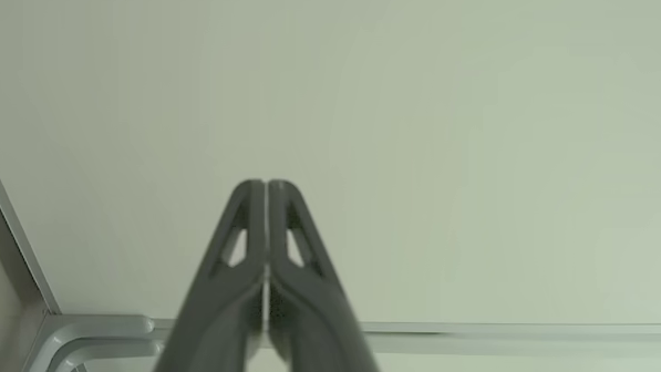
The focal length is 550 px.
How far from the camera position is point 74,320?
879mm

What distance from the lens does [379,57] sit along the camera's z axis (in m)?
0.605

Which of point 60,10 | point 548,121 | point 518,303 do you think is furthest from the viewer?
point 518,303

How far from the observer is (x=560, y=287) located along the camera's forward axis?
0.835 meters

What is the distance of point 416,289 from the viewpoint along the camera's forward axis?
0.841 meters

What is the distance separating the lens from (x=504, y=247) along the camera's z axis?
2.574 ft

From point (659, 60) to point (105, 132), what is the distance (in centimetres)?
63.1

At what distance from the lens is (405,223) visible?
0.758 metres

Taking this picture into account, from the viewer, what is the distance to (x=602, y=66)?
1.997ft

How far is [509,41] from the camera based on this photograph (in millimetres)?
593

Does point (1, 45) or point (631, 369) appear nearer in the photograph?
point (1, 45)

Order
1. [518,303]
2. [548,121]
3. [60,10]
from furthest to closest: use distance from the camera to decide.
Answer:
[518,303], [548,121], [60,10]

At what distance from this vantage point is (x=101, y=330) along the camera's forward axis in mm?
886

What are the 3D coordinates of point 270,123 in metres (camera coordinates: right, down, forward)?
(-0.073, -0.078, 0.655)

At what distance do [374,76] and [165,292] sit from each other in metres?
0.482

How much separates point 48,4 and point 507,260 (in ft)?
2.237

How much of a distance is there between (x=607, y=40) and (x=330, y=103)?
0.960ft

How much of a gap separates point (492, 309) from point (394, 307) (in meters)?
0.145

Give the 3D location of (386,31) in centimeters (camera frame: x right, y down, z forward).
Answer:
(6.0, -16.6, 58.5)

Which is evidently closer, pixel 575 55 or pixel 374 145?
pixel 575 55

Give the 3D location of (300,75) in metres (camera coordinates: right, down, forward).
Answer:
(-0.034, -0.127, 0.616)

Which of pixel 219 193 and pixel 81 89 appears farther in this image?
pixel 219 193

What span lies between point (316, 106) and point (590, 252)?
43.7 cm
